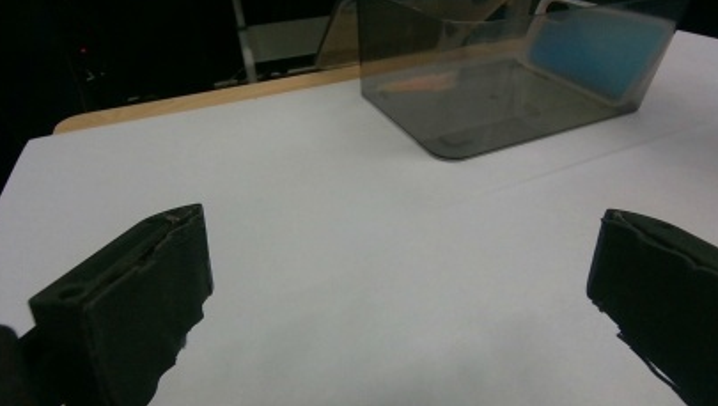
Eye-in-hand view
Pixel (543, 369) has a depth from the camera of 6.4 inches.
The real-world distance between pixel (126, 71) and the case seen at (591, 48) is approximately 76.2 inches.
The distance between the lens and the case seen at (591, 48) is 11.1 inches.
